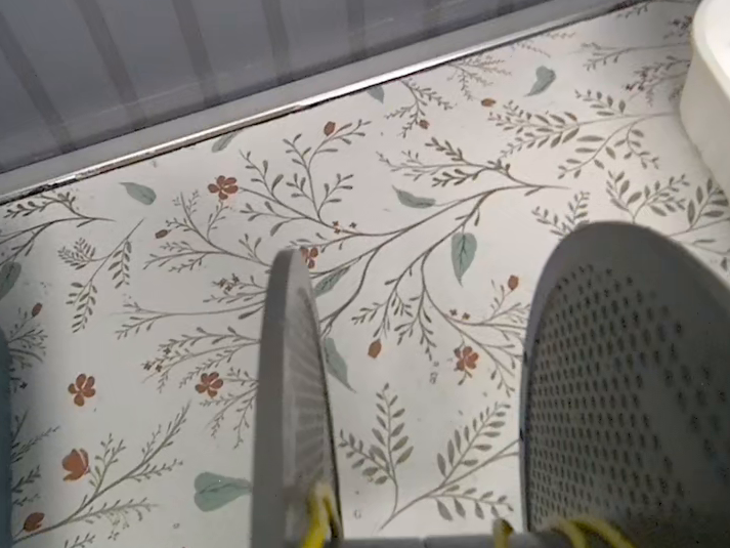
**Question:** Along the viewing direction, how far away is the white tray at (717, 118), in meters?
**Answer:** The camera is 0.388 m from the white tray at (717, 118).

**Question:** Depth-wise, which is further back, the spot at (249, 66) or the spot at (459, 267)?
**Answer:** The spot at (249, 66) is more distant.

**Question:** Determine the distance from the spot at (244, 336) to the white tray at (717, 118). Use meters.
**Answer:** ~0.275 m

